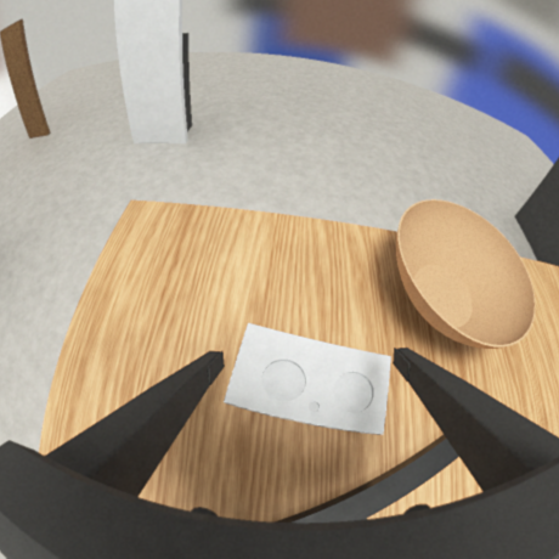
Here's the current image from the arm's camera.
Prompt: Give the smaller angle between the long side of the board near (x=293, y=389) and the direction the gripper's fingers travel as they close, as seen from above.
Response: ~12°

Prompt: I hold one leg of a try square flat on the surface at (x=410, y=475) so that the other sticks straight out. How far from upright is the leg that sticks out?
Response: ~0°

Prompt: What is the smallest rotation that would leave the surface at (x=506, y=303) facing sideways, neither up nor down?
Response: ~38°

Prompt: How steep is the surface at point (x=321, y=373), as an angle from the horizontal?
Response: ~0°

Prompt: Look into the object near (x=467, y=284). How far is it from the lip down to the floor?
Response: ~5.4 centimeters

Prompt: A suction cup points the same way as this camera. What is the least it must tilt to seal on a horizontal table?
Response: ~33°

